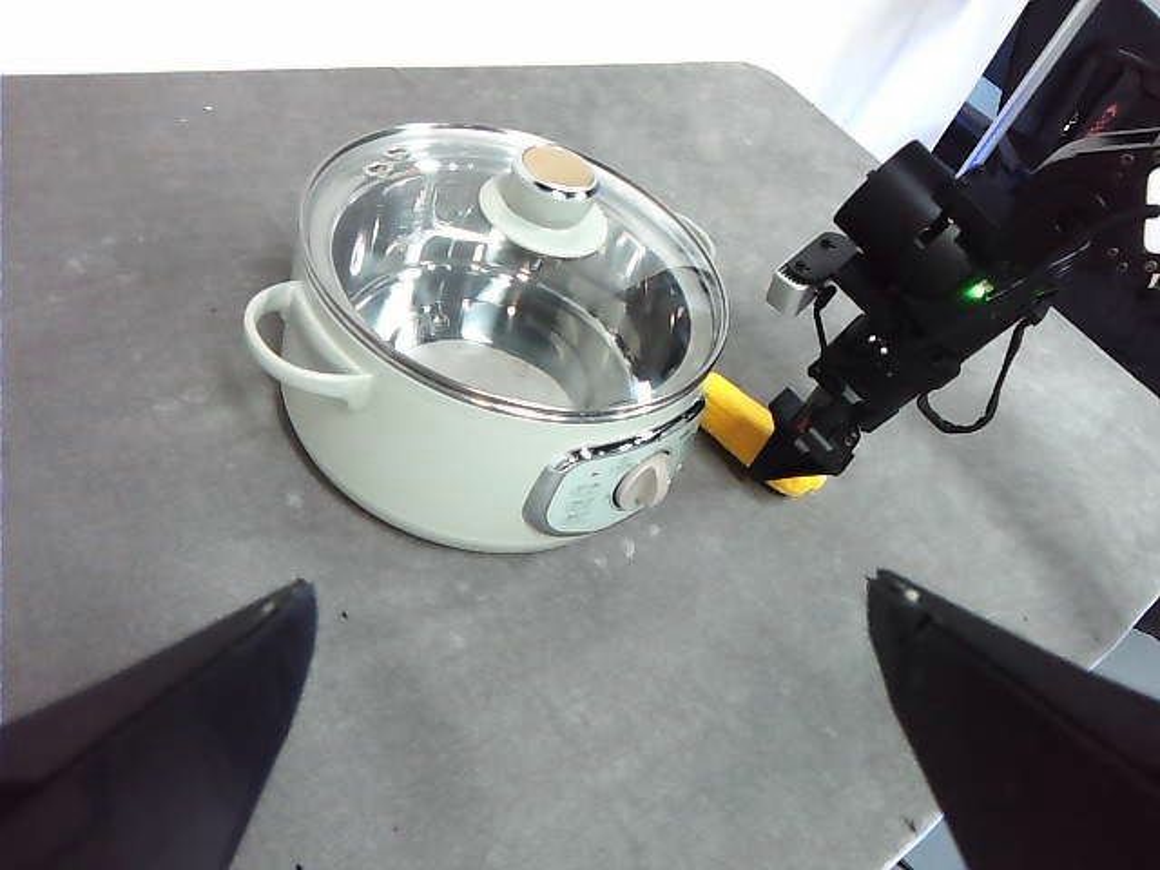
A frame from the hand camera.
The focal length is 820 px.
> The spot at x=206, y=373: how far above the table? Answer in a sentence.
It's 0.0 cm up.
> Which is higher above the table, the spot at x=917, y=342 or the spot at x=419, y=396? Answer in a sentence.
The spot at x=917, y=342 is higher.
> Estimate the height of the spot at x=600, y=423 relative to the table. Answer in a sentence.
Its height is 13.2 cm.
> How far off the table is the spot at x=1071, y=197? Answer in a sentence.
It's 27.2 cm up.
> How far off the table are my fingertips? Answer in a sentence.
The tips are 29.6 cm up.
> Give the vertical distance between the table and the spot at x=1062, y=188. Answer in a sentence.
It's 27.3 cm up.
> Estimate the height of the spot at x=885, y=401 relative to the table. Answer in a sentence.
Its height is 12.5 cm.
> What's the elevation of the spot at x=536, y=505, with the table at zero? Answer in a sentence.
It's 7.7 cm up.
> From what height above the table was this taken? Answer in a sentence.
The camera is at 40.7 cm.
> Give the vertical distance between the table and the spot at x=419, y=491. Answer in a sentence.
It's 6.1 cm up.
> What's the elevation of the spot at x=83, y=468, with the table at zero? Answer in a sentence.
Its height is 0.0 cm.
